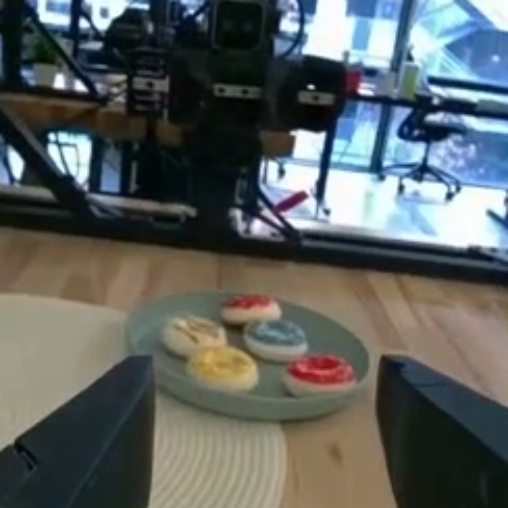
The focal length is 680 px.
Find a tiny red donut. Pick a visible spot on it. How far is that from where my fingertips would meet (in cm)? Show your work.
Where the fingertips would meet: pixel (281, 395), depth ≈ 10.9 cm
Tiny red donut: pixel (323, 367), depth ≈ 47.4 cm
Ahead = object depth - fingertip depth = 47.4 - 10.9 = 36.5 cm
Right of the fingertips ≈ 6.5 cm
Down from the fingertips ≈ 4.2 cm
Straight-line distance = sqrt(ahead^2 + right^2 + down^2) = sqrt(36.5^2 + 6.5^2 + 4.2^2) = 37.3 cm
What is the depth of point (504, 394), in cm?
52.1
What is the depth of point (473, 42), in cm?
412.2
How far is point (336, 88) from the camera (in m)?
0.579
